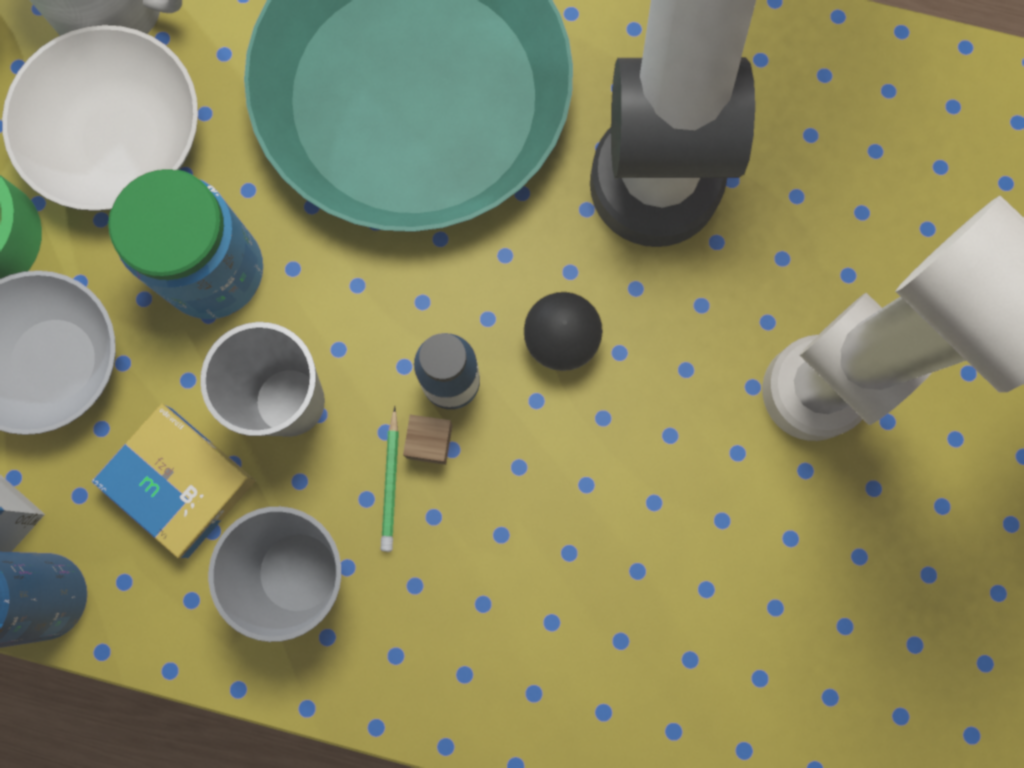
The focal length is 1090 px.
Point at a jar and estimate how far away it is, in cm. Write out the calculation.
Pixel: (185, 243)
Opposite edges: (146, 284), (226, 204)
Size in pixels = sqrt((226 - 146)**2 + (284 - 204)**2) = 113 px
True size ~ 7.4 cm
Distance from the camera = focal length * true size / size in pixels = 1090 * 7.4 / 113 = 71.4 cm
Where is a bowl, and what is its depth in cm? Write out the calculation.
Pixel: (98, 115)
Opposite edges: (13, 164), (182, 65)
Size in pixels = sqrt((182 - 13)**2 + (164 - 65)**2) = 196 px
True size ~ 14.1 cm
Distance from the camera = focal length * true size / size in pixels = 1090 * 14.1 / 196 = 78.4 cm
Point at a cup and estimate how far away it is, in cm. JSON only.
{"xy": [274, 574], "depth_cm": 77.5}
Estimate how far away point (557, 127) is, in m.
0.788
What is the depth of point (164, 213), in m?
0.701
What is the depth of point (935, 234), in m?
0.820
